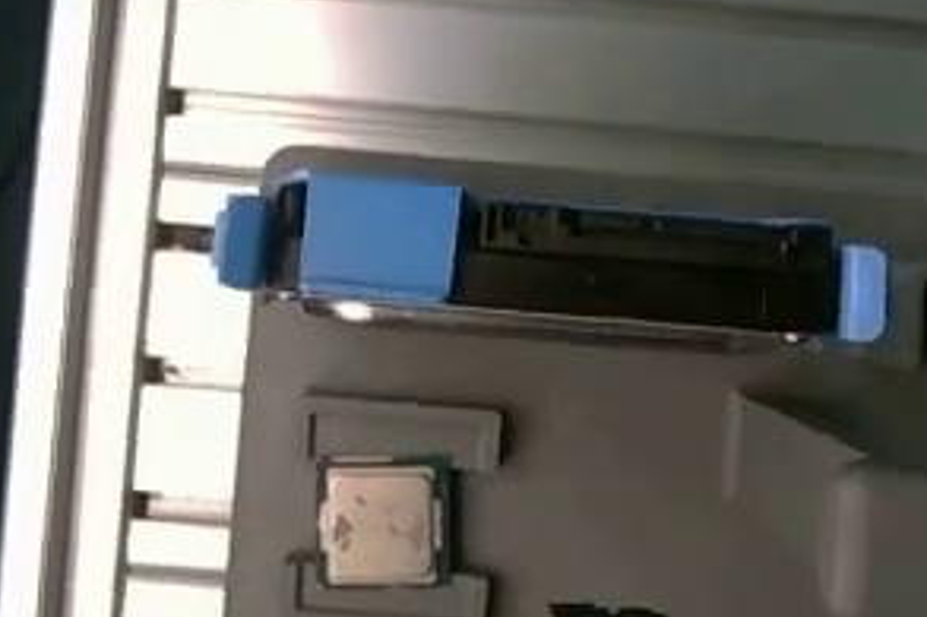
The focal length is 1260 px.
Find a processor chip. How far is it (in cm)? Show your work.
Position in the image: (381, 504)
Opposite edges: (321, 525), (444, 525)
Size in pixels = 444 − 321 = 123 px
True size ≈ 3.4 cm
Depth = focal length × true size ÷ size in pixels = 1260 × 3.4 ÷ 123 = 34.8 cm
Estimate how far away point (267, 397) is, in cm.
36.3
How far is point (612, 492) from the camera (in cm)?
36.5
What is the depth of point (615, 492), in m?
0.365
